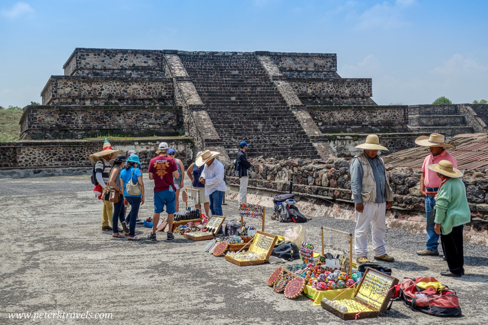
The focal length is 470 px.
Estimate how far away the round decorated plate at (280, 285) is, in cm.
509.4
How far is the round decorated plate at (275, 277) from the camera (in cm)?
528.5
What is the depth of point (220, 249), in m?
6.824
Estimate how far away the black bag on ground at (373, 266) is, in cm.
525.8
